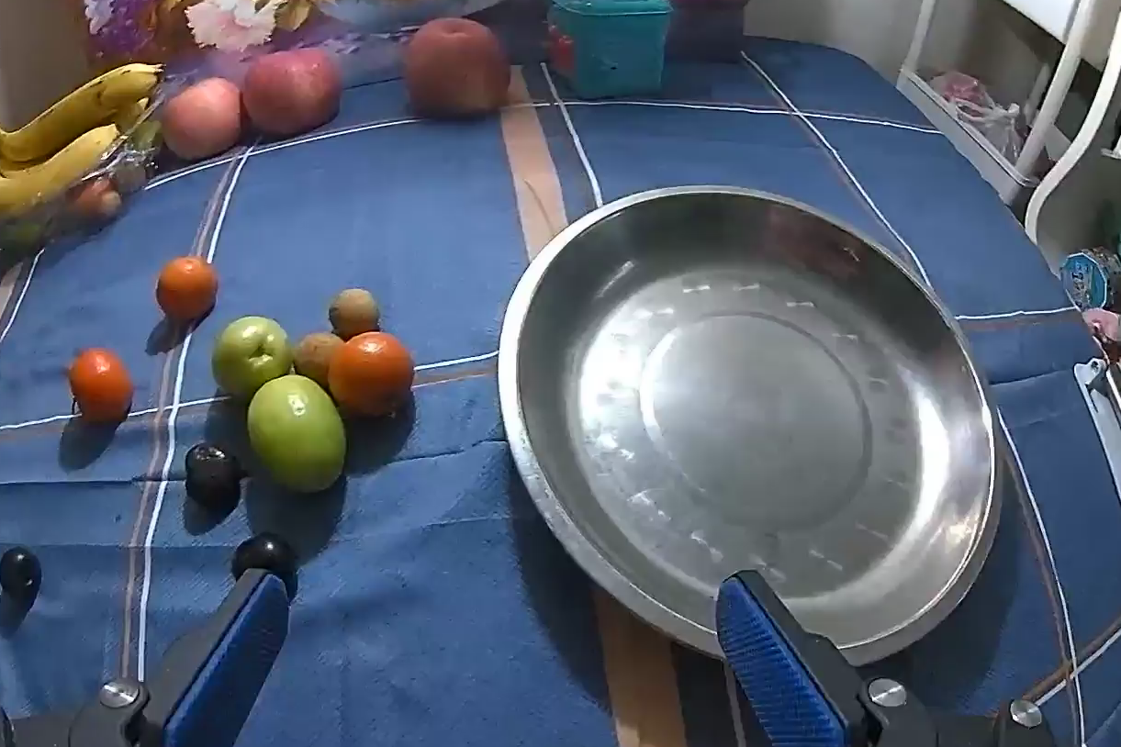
the teal box near (604,40) depth from viewpoint = 33.1 centimeters
the tangerine near (370,375) breadth = 3.6 centimeters
the tangerine near (370,375) depth estimate = 22.7 centimeters
